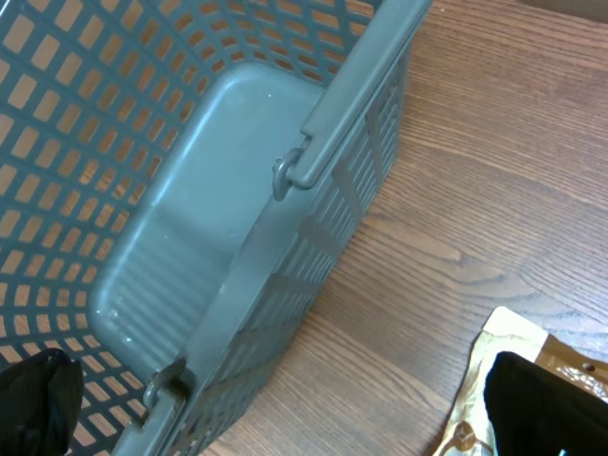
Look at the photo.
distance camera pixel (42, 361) 8.1 cm
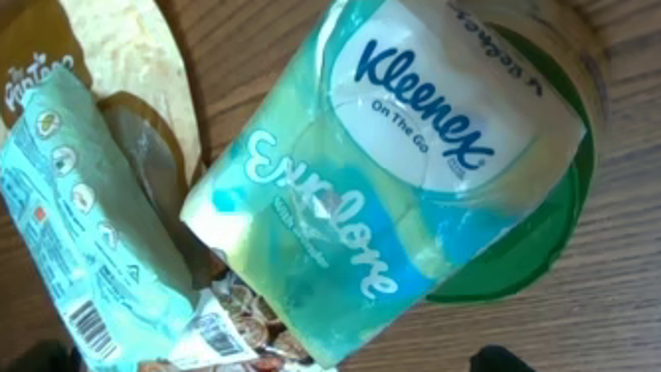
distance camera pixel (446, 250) 12.3 cm
